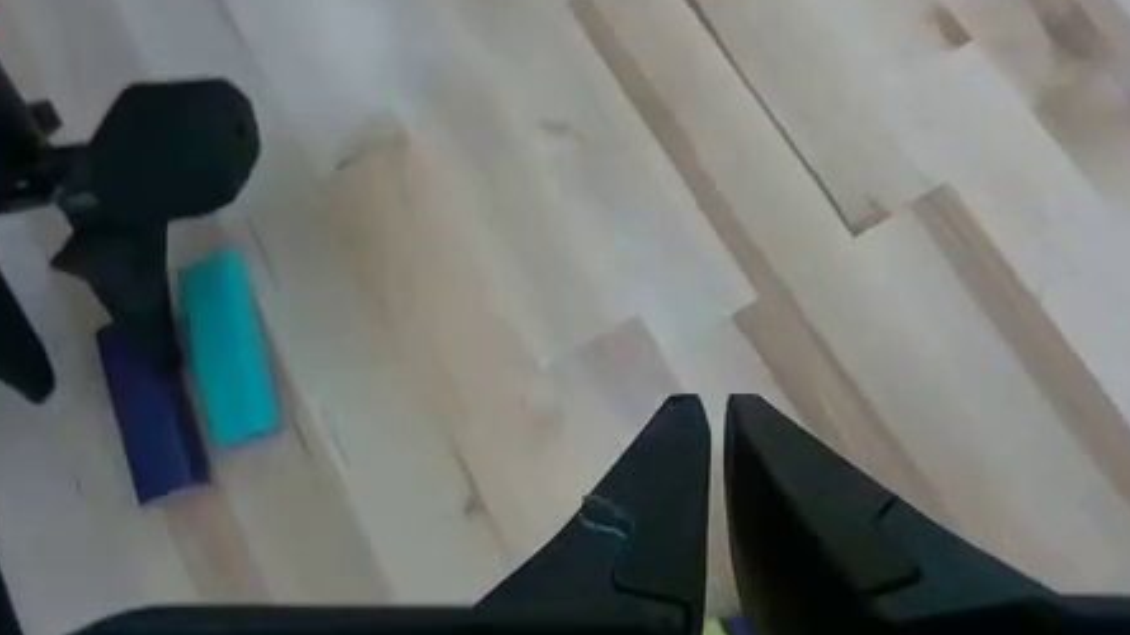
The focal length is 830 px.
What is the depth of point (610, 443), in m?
0.317
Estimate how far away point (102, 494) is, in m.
0.333
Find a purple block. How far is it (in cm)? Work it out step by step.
Location: (161, 440)
Edge pixels: (138, 354), (175, 492)
Span in the image = √((175 - 138)² + (492 - 354)²) = 143 px
Physical span ≈ 5.7 cm
Depth = focal length × physical span / span in the image = 830 × 5.7 / 143 = 33.1 cm
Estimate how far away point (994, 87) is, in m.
0.331
